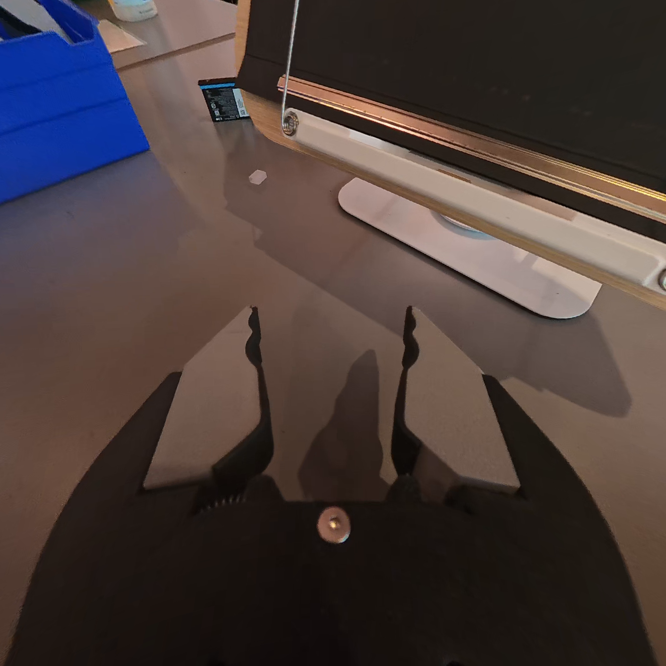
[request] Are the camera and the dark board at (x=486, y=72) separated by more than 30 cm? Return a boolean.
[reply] false
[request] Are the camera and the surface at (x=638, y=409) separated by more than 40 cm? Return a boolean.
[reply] false
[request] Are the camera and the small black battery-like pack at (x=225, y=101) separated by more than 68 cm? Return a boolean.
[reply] false
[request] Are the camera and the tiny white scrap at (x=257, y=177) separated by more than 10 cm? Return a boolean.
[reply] true
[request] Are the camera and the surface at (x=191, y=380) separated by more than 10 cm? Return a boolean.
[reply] false
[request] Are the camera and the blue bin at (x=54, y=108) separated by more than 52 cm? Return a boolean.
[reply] false
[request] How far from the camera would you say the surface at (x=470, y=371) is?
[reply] 9.0 cm
